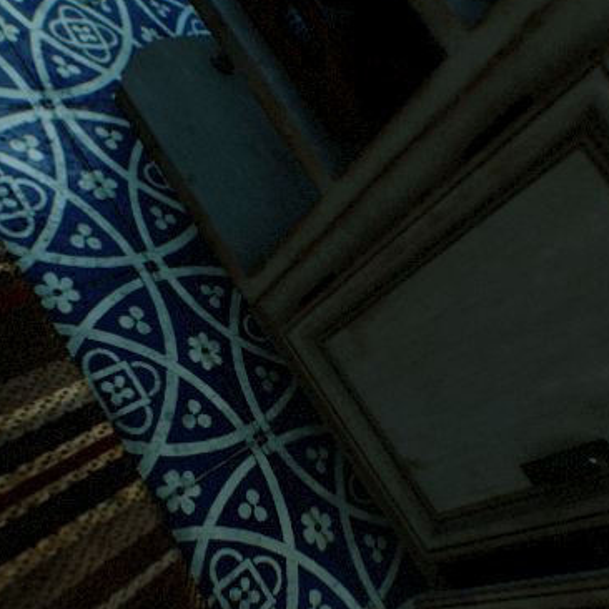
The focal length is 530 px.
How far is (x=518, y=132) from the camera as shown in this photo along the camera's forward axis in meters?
0.75

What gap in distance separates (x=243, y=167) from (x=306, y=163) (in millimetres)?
399

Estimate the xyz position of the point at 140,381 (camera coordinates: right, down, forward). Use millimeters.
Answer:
(-319, 153, 1004)

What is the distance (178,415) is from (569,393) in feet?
2.23

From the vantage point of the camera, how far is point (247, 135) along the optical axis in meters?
1.42

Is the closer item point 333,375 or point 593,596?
point 593,596

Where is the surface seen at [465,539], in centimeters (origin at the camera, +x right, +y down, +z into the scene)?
(30, 44, 96)

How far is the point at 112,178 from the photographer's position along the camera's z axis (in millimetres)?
1234

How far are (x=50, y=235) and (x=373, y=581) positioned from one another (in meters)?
0.97

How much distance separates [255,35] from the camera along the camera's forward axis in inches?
41.6

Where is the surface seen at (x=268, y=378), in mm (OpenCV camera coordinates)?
(-84, 172, 1195)

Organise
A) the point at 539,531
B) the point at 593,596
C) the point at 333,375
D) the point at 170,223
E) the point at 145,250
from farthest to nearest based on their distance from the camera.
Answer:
1. the point at 170,223
2. the point at 145,250
3. the point at 333,375
4. the point at 539,531
5. the point at 593,596

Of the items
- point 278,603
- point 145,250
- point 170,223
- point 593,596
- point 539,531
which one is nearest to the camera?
point 593,596

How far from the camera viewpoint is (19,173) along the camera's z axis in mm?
1095

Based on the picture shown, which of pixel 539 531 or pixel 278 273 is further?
pixel 278 273

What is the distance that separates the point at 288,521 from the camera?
103 cm

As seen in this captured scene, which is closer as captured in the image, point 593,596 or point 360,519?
point 593,596

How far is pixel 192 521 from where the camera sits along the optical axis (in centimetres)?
91

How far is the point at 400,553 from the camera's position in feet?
3.78

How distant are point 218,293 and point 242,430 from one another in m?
0.33

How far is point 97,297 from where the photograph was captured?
1048mm

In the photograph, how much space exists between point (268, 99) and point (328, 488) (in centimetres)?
78

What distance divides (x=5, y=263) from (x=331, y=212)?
0.59 m
